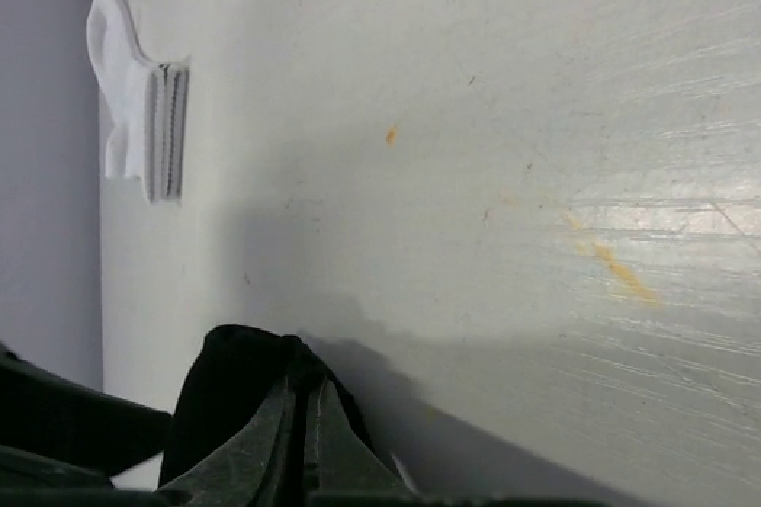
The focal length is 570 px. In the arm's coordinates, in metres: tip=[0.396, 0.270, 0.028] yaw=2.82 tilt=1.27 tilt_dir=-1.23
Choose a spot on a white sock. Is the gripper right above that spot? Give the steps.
White sock: pixel (151, 111)
Spot straight below the gripper: (360, 389)
Error right in the picture ≈ -0.189 m
Error up in the picture ≈ 0.132 m
Picture right, in the arm's axes = (cos(yaw), sin(yaw)) = (cos(2.82), sin(2.82)) = (-0.949, 0.316)
Picture up, in the arm's axes = (-sin(yaw), cos(yaw)) = (-0.316, -0.949)
Move = error right * picture right + error up * picture up = -0.189 * (-0.949, 0.316) + 0.132 * (-0.316, -0.949) = (0.138, -0.185) m
Goal = tip + move = (0.396, 0.270) + (0.138, -0.185) = (0.534, 0.085) m
Distance to move = sqrt(0.138^2 + (-0.185)^2) = 0.231 m
Lined up (within 0.02 m)? 0.231 >= 0.02, so no
